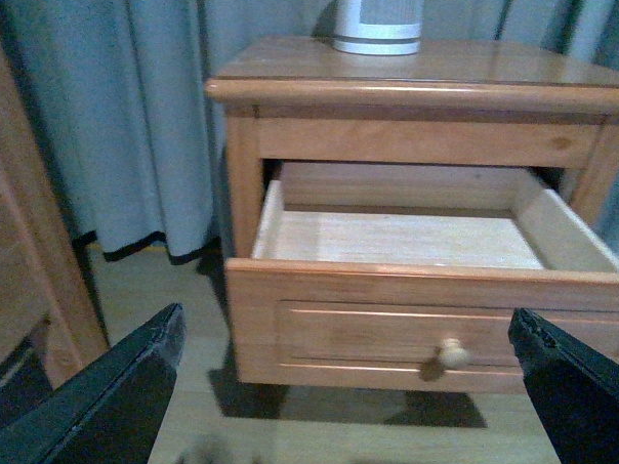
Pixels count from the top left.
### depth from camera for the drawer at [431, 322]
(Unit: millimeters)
326 millimeters

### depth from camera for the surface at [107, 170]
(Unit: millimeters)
852 millimeters

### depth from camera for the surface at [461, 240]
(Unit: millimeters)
501 millimeters

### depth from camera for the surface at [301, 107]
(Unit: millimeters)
450 millimeters

